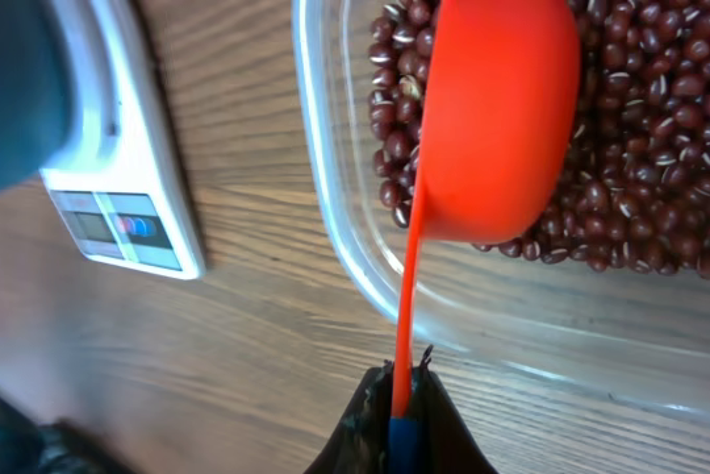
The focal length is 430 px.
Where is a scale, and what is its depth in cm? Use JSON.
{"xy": [111, 175], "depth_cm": 27.3}
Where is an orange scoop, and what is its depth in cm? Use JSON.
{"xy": [505, 58], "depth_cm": 9.2}
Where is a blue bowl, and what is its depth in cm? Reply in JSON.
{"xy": [32, 84], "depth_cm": 20.8}
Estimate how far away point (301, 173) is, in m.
0.22
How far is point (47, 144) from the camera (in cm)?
23.2
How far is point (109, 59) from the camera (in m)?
0.23
